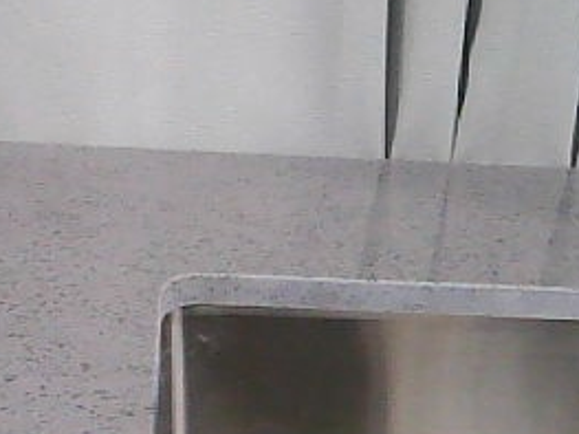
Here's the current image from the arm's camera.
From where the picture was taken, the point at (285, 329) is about 47.9 centimeters away.
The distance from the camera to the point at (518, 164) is 65.8 centimeters.
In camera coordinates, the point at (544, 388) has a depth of 50.2 centimeters.
